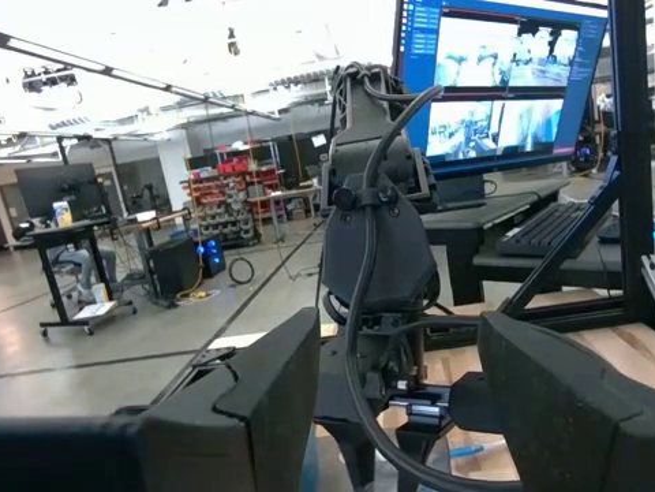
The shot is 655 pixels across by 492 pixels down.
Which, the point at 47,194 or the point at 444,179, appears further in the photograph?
the point at 47,194

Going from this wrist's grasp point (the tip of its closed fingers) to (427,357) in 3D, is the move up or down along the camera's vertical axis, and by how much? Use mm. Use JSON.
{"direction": "down", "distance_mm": 153}

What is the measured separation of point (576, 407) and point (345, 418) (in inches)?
9.32

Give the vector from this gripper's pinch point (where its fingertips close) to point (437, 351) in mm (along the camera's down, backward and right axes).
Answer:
(147, -578, 156)

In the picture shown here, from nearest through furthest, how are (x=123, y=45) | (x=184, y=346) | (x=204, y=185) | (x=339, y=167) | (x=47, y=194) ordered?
(x=339, y=167), (x=184, y=346), (x=47, y=194), (x=123, y=45), (x=204, y=185)

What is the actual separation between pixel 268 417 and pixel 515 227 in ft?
3.554

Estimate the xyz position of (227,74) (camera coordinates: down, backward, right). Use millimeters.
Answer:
(-2029, -5337, -1177)

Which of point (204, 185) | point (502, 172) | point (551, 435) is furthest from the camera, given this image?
point (204, 185)

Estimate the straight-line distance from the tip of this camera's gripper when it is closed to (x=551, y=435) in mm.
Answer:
44

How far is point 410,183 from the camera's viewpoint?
0.320 metres

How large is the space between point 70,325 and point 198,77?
3045 mm

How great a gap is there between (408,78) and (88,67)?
5.025m

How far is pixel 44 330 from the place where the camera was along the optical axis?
4.358 m

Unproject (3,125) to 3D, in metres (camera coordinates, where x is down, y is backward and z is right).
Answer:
(-1.398, -5.372, -3.739)

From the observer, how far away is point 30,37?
182.70 inches

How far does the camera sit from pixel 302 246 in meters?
5.712

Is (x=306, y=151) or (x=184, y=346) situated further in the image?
(x=306, y=151)

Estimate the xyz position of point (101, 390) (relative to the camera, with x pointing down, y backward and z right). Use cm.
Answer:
(91.0, -287.5, -142.0)

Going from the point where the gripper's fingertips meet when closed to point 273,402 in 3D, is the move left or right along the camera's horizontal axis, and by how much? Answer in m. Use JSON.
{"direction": "left", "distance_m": 0.027}

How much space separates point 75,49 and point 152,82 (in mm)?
770

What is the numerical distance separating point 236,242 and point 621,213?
538.6 centimetres

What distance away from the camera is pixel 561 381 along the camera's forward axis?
0.067 m

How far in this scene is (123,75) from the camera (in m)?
5.035

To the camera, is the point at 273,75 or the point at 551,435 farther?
the point at 273,75

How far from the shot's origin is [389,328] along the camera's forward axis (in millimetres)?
264

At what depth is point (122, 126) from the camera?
5515 mm

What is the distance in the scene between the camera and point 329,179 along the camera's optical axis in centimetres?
31.9
